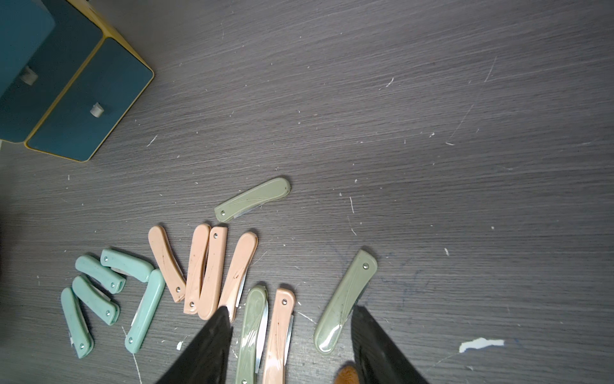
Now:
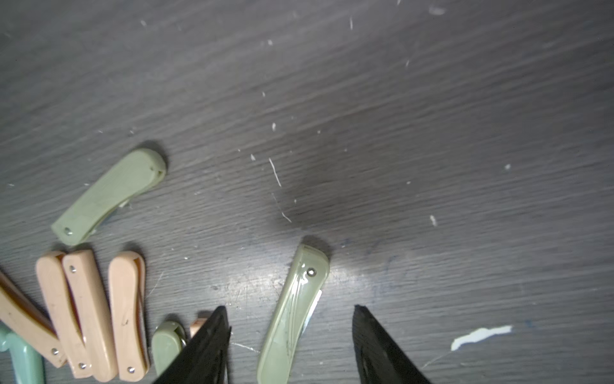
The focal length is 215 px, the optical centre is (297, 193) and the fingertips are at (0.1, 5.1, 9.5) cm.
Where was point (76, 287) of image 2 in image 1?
[213, 247]
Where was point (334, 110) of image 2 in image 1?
[391, 178]
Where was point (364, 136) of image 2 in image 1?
[406, 195]
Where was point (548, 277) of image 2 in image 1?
[527, 306]
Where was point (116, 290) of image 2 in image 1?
[238, 254]
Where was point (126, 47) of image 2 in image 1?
[286, 131]
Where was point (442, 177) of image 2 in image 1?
[452, 226]
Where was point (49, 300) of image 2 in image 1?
[193, 251]
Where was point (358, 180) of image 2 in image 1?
[401, 218]
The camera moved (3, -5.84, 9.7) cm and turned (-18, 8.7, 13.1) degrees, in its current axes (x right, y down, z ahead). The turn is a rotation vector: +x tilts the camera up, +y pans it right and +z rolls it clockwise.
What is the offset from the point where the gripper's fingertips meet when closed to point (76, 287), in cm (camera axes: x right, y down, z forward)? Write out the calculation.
Match in image 1: (213, 247)
Lens distortion: small
Without the rotation = (213, 247) rotated by (18, -8.7, -13.1) degrees = (185, 202)
Parallax in x = 185 - 76 = 109 px
Pixels from centre = 185 - 297 = -112 px
Depth = (focal length * move right - pixels from centre * move ahead) / parallax = (215 * 3 - (-112) * 9.7) / 109 = (645 - (-1086.4)) / 109 = 1731.4 / 109 = 15.9 cm
Right of the camera ~ -16.3 cm
Down from the camera ~ 6.6 cm
Offset = (right, down, depth) - fingertips = (-16.3, 6.6, 15.9) - (0.1, 5.1, 9.5) = (-16.4, 1.5, 6.4) cm
Between the fingers? no
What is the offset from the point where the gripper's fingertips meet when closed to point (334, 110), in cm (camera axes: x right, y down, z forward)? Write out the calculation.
Match in image 1: (391, 178)
Lens distortion: small, but non-square pixels can throw off triangulation
Depth ~ 11.8 cm
Right of the camera ~ 2.0 cm
Down from the camera ~ -4.3 cm
Offset = (right, down, depth) - fingertips = (2.0, -4.3, 11.8) - (0.1, 5.1, 9.5) = (1.9, -9.4, 2.3) cm
Between the fingers? no
